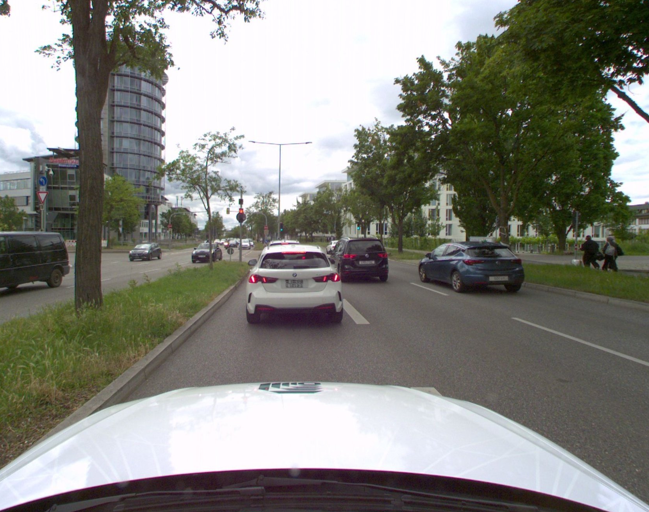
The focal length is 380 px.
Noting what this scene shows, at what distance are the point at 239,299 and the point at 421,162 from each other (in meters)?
14.0

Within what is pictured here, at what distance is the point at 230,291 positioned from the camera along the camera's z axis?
1062 centimetres

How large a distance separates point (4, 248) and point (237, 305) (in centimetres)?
756

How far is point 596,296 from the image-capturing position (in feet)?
32.6

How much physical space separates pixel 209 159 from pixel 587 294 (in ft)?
44.7

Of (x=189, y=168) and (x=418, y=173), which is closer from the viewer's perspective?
(x=189, y=168)

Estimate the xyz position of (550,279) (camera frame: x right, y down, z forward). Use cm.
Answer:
(684, 68, 1256)

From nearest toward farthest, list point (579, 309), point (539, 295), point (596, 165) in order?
1. point (579, 309)
2. point (539, 295)
3. point (596, 165)

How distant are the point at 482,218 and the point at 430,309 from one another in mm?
27767

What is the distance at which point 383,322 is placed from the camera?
730 centimetres

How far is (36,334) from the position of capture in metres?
4.47

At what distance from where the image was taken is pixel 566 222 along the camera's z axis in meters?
33.6

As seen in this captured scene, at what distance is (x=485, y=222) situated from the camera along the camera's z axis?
33291 mm

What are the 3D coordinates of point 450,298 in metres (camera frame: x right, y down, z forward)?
(3.09, 1.05, 10.05)

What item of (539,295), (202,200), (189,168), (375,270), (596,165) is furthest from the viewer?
(596,165)

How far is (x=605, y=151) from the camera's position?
29.8m

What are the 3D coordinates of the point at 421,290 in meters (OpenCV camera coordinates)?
(2.76, 0.98, 11.58)

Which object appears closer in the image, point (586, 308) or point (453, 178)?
point (586, 308)

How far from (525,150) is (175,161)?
54.8ft

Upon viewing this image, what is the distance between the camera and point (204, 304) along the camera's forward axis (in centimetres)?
804

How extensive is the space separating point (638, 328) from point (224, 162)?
14.3 m

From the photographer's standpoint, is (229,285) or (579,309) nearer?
(579,309)

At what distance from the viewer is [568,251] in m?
31.6
